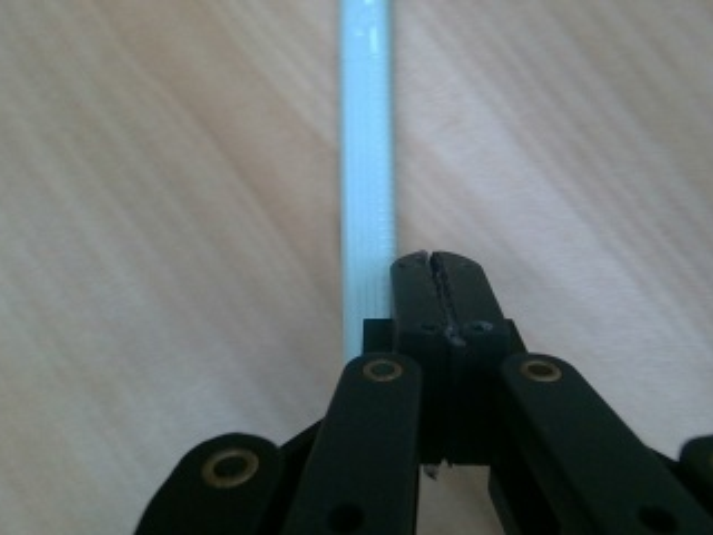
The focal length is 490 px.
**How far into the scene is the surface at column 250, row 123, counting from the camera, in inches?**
4.7 in

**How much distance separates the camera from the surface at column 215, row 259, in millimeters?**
118 mm

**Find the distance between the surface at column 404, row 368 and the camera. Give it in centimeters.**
7.2 cm

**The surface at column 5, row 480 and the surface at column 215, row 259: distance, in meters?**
0.073 m

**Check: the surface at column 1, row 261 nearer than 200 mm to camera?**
Yes

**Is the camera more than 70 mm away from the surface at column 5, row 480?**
Yes

